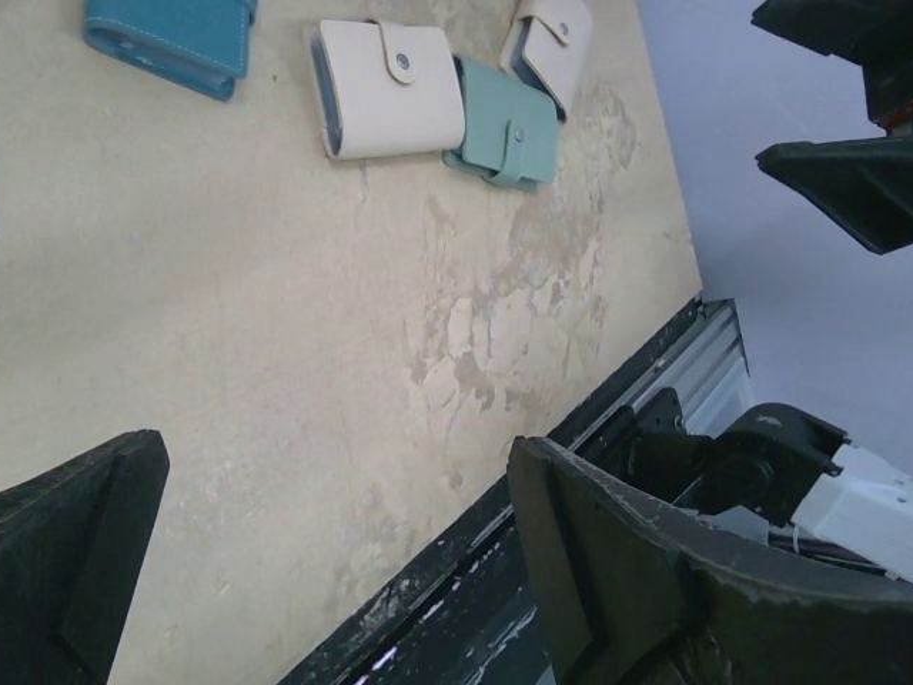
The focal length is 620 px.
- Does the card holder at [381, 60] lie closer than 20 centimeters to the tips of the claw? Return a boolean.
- false
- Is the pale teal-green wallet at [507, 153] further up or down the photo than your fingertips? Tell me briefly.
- The pale teal-green wallet at [507, 153] is further up in the photo.
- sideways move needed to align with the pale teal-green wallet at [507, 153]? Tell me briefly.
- For the pale teal-green wallet at [507, 153]: 10.7 centimeters right.
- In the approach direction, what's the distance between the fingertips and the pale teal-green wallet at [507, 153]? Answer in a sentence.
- I'd say 31.2 centimeters.
